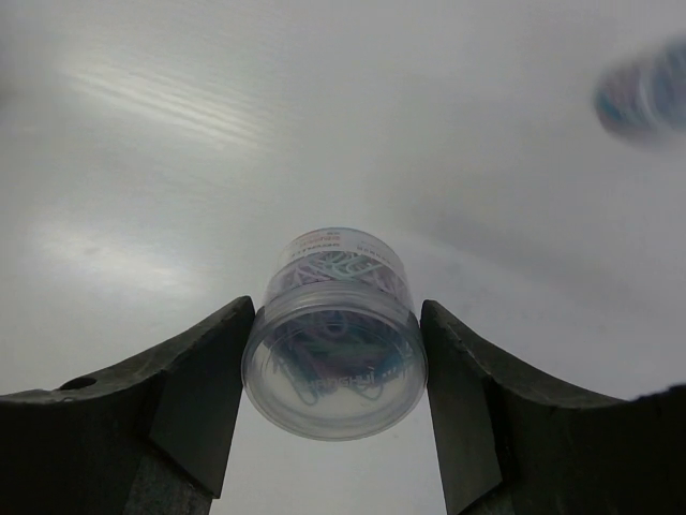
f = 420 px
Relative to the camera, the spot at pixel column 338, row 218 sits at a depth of 0.30 m.
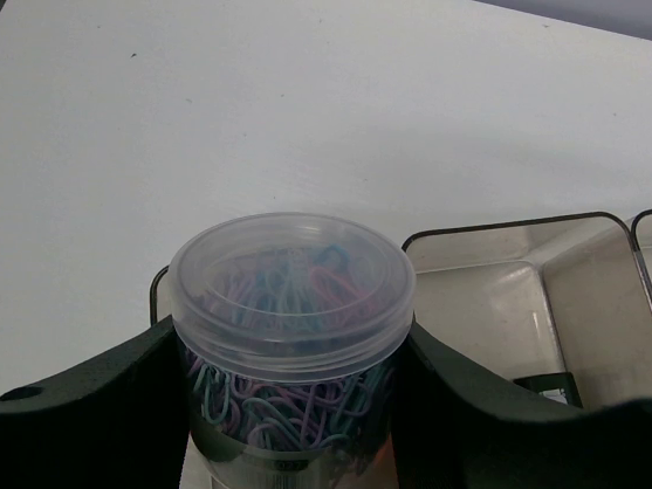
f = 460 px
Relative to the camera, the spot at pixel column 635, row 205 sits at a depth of 0.22 m.
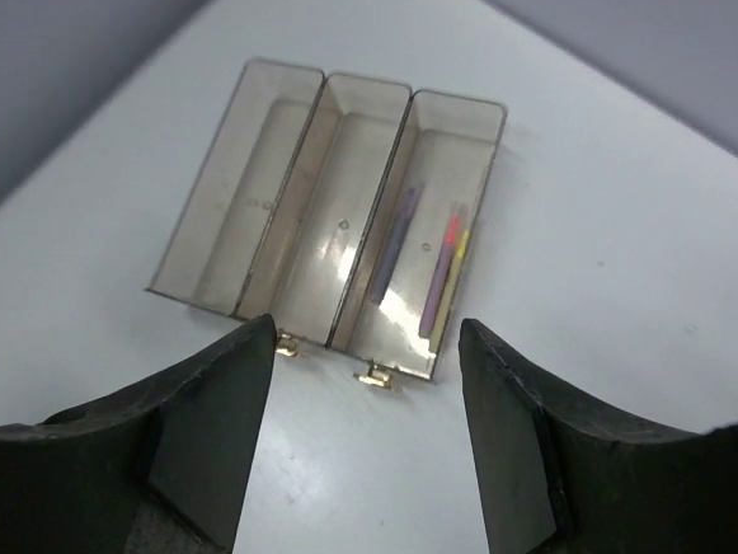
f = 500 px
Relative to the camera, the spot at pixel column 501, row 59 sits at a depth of 0.47 m.
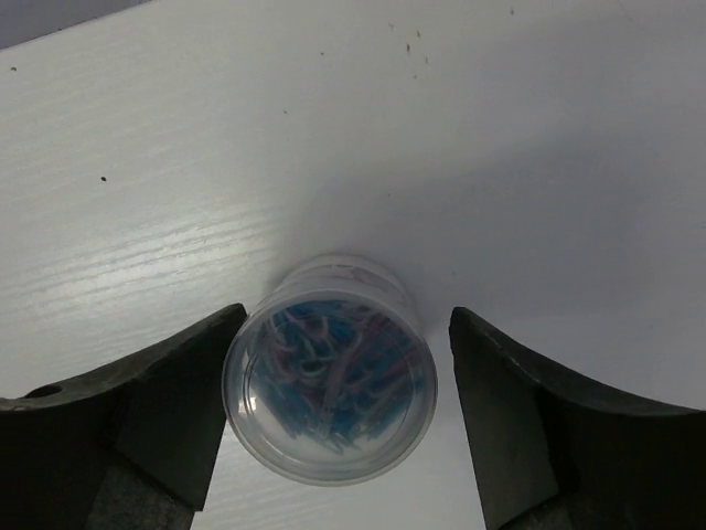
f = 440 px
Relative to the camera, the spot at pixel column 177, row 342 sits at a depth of 0.11 m.
